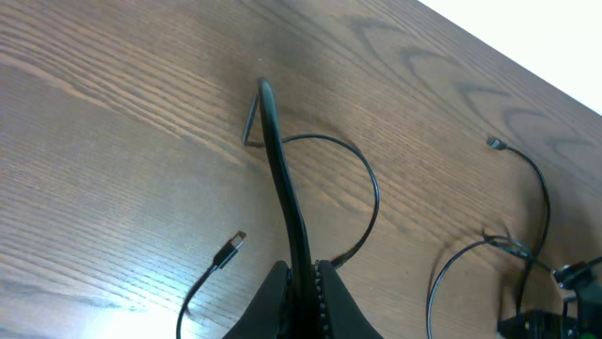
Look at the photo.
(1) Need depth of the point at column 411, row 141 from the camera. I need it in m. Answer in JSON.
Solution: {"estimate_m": 0.441}
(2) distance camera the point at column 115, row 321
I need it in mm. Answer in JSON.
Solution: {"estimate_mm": 312}
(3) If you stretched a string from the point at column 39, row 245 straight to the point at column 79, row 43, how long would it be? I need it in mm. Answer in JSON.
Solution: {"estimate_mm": 218}
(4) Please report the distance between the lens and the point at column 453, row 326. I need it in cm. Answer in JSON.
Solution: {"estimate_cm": 42.3}
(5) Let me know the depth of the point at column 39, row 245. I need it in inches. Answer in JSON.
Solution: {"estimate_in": 11.9}
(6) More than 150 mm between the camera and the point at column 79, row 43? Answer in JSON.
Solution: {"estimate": true}
